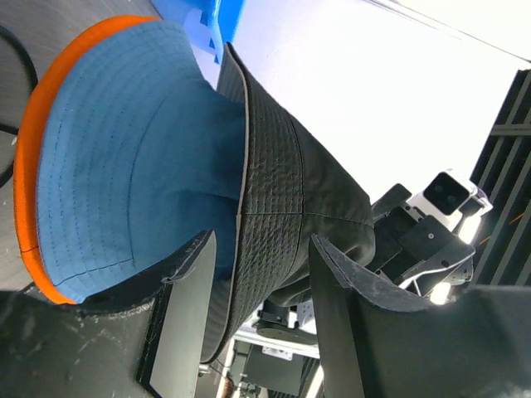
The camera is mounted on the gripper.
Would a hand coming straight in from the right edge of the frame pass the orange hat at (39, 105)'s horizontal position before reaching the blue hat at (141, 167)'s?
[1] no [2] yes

1

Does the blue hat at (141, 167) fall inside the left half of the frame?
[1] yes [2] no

1

